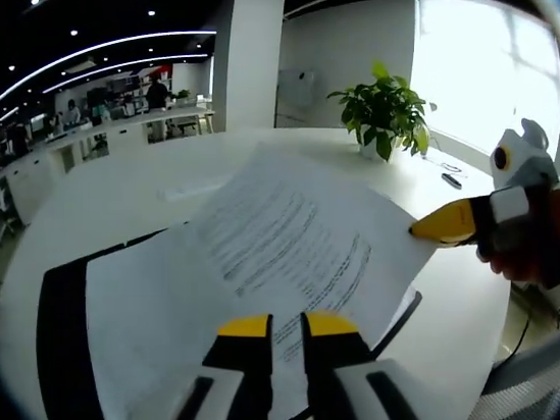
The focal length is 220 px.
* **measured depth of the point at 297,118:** 328.7 cm.
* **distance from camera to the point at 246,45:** 213.4 cm.
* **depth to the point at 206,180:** 48.5 cm.
